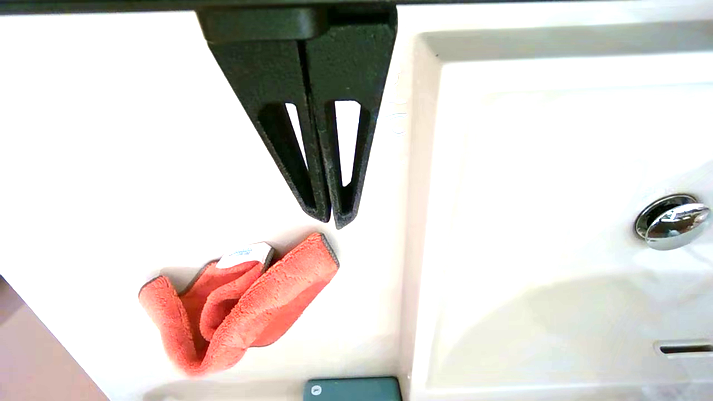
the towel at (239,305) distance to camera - 28.1 centimetres
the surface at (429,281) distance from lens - 25.2 centimetres
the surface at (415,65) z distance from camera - 23.7 centimetres
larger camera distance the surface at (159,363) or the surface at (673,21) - the surface at (159,363)
